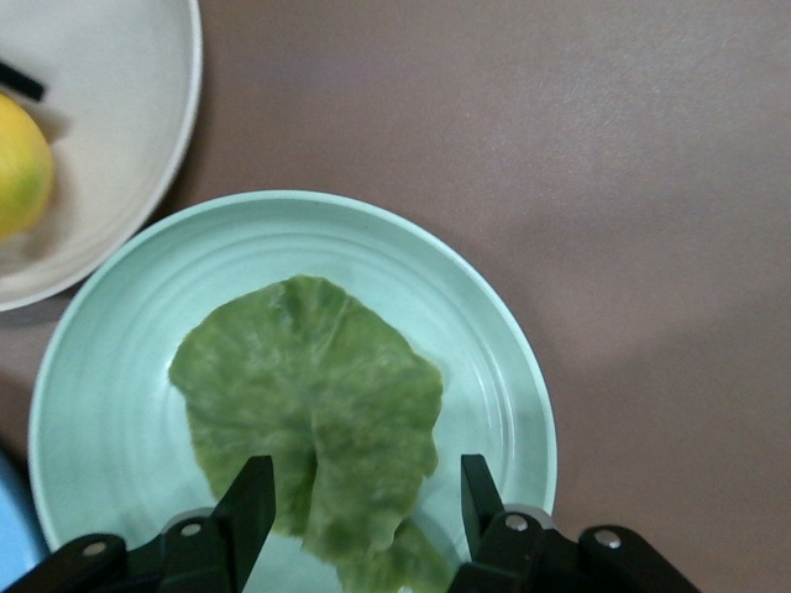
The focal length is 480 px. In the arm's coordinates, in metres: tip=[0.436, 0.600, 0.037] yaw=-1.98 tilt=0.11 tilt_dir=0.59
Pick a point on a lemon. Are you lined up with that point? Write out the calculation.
Lemon: at (26, 155)
Spot straight below the gripper: (370, 464)
Offset right in the picture ≈ -0.121 m
Offset up in the picture ≈ 0.111 m
Picture right, in the arm's axes = (cos(yaw), sin(yaw)) = (cos(-1.98), sin(-1.98)) = (-0.398, -0.917)
Picture up, in the arm's axes = (-sin(yaw), cos(yaw)) = (0.917, -0.398)
Move = offset right × picture right + offset up × picture up = -0.121 × (-0.398, -0.917) + 0.111 × (0.917, -0.398) = (0.150, 0.067) m
Target = tip + move = (0.436, 0.600) + (0.150, 0.067) = (0.586, 0.667) m
Distance to move = √(0.150² + 0.067²) = 0.164 m
Lined up (within 0.02 m)? 0.164 ≥ 0.02, so no
